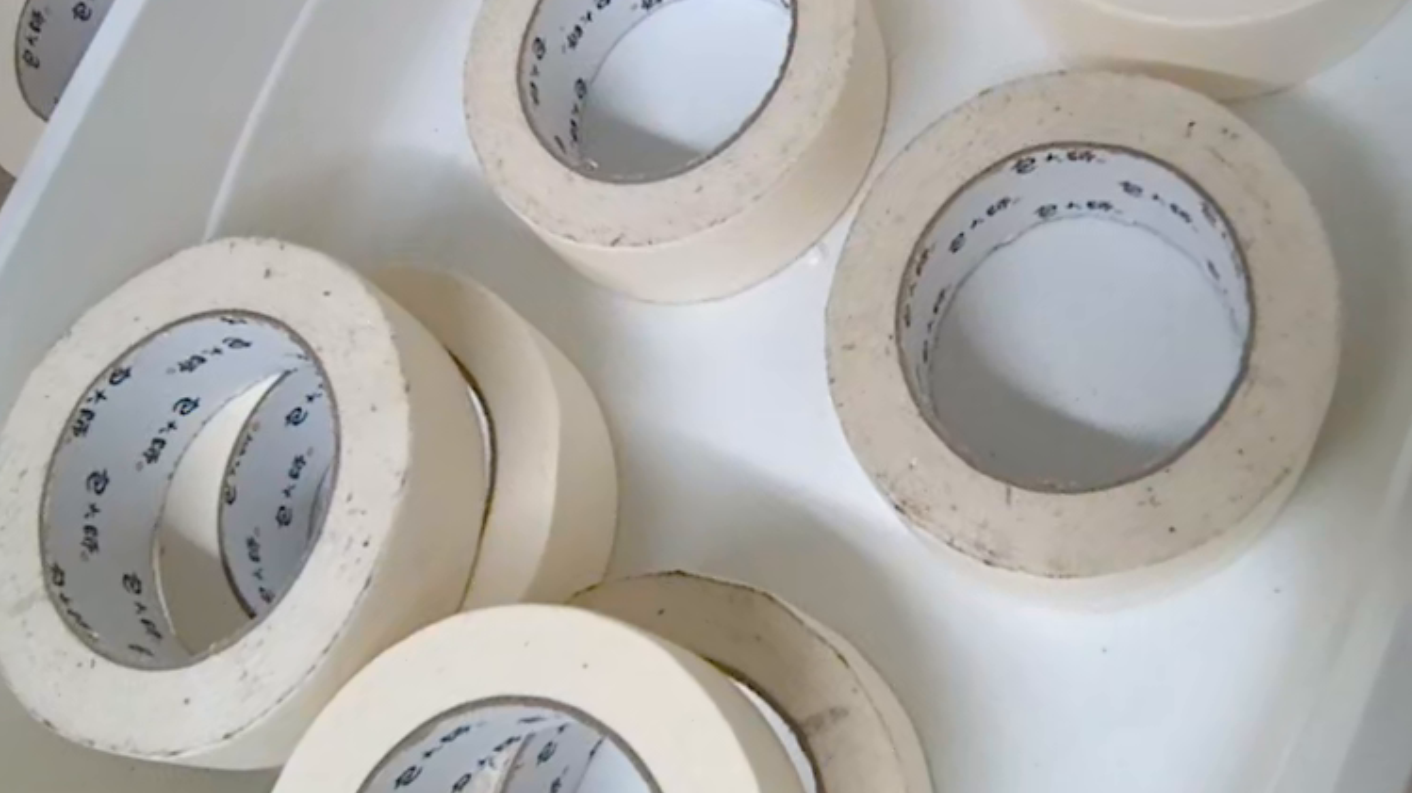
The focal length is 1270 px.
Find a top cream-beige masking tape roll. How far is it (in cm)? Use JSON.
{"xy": [191, 573], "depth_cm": 33.4}
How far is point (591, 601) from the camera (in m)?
0.300
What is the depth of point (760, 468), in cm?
33.9
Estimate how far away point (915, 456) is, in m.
0.291
